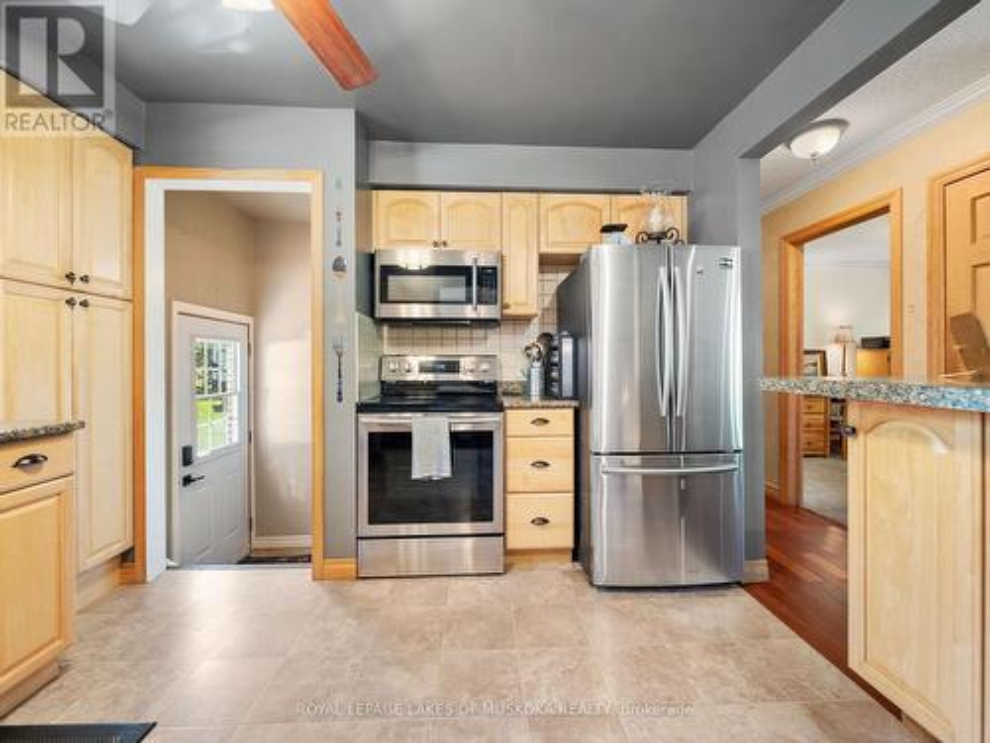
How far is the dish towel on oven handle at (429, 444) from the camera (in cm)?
243.2
